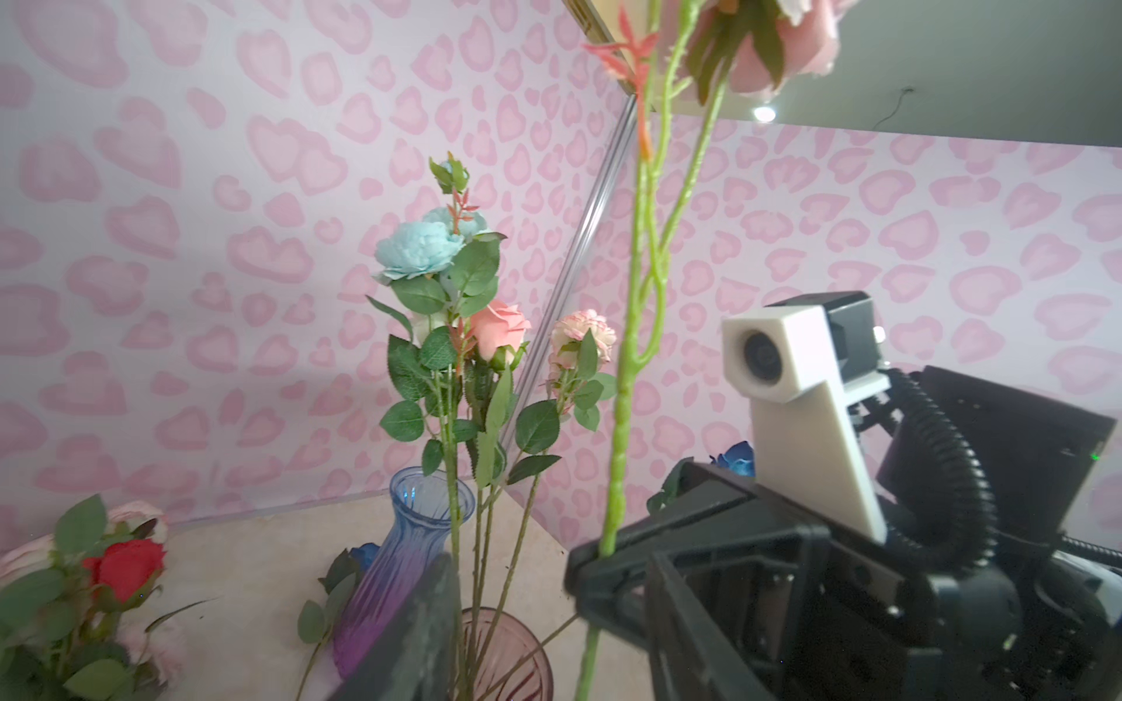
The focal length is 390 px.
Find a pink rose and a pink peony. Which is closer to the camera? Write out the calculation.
Pink rose: at (500, 327), depth: about 35.2 cm
Pink peony: at (808, 25), depth: about 13.7 cm
Comparison: 13.7 < 35.2
Closer to the camera: pink peony
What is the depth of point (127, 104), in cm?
40.0
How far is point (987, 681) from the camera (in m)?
0.122
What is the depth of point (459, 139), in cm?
67.6
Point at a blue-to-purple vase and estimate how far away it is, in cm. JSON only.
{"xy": [422, 524], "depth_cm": 41.1}
